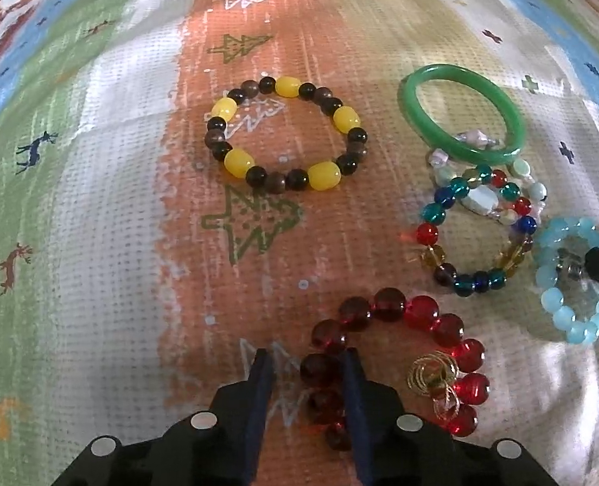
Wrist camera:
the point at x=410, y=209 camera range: 14 cm
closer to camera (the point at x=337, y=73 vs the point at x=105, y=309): The point at x=105, y=309
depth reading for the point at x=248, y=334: 12 cm
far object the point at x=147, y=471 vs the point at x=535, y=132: The point at x=535, y=132
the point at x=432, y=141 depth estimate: 15 cm
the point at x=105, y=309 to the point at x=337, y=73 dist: 17 cm
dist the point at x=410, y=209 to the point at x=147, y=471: 14 cm
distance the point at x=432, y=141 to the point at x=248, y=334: 12 cm
